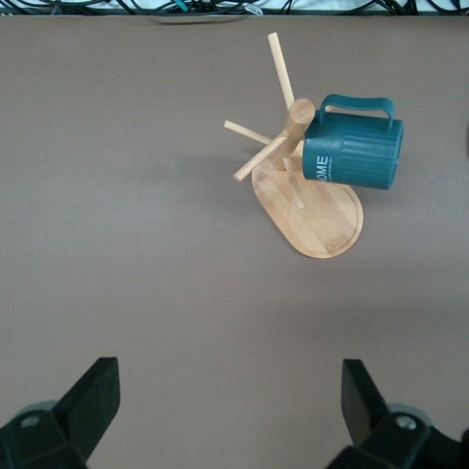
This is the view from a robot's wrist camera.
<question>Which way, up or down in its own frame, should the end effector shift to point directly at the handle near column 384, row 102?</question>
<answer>up</answer>
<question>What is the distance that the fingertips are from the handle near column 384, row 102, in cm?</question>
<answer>32.0 cm</answer>
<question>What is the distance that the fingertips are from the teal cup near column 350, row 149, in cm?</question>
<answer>29.9 cm</answer>
